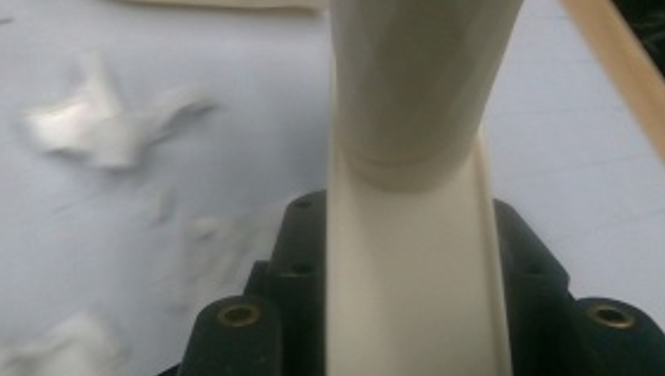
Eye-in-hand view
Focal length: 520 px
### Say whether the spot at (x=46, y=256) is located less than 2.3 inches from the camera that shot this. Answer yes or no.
no

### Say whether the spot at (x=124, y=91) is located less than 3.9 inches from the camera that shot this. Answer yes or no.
no

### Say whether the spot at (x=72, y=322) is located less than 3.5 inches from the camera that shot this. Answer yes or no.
no

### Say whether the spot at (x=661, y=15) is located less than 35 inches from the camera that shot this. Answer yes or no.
no

